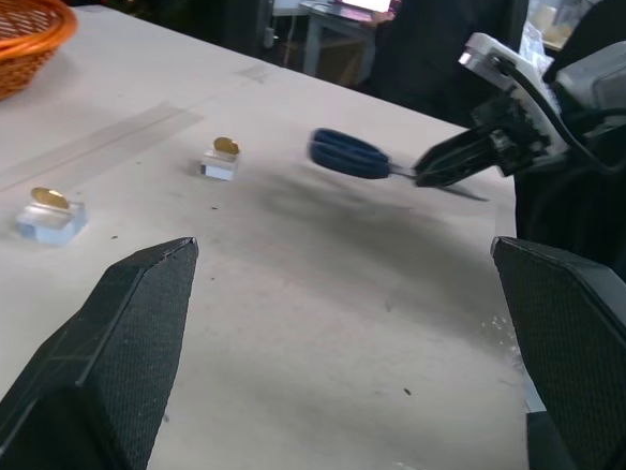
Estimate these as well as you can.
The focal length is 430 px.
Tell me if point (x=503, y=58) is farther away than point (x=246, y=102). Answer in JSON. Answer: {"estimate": false}
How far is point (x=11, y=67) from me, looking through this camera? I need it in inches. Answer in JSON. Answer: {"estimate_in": 14}
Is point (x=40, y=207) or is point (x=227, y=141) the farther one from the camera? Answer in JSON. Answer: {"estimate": "point (x=227, y=141)"}
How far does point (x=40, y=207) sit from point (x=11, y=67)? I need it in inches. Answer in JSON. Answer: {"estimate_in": 7}
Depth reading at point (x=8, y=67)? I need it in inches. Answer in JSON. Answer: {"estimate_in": 14}
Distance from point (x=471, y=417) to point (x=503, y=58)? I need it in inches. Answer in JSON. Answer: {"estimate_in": 9}
